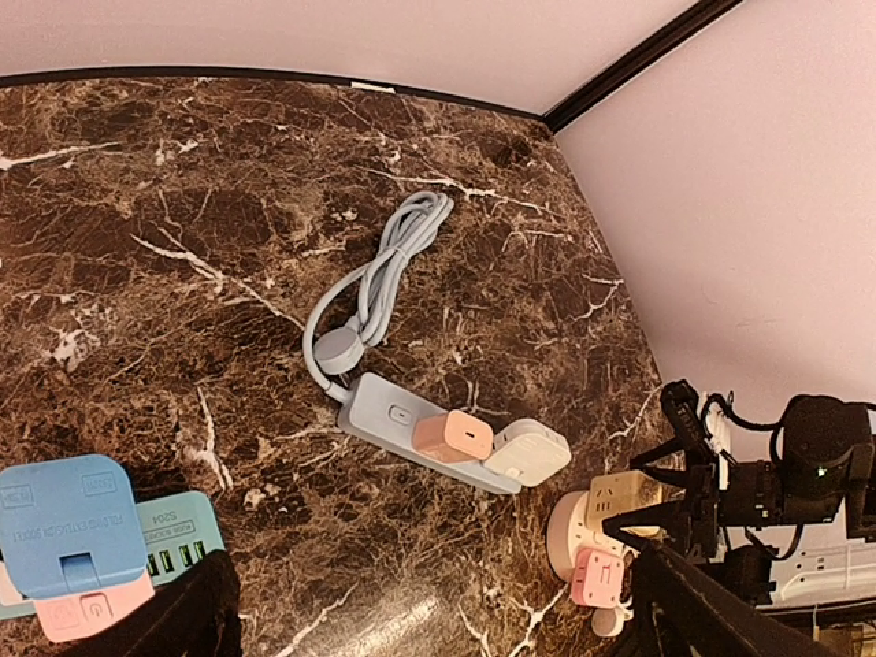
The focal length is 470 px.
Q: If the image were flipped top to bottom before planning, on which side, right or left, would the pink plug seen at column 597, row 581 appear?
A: right
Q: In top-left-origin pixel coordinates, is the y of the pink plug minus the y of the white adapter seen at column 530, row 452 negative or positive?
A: positive
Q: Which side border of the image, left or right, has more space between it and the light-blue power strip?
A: right
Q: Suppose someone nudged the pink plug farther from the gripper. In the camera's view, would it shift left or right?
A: right
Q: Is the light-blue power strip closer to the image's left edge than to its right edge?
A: yes
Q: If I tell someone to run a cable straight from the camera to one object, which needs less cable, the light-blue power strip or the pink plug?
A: the light-blue power strip
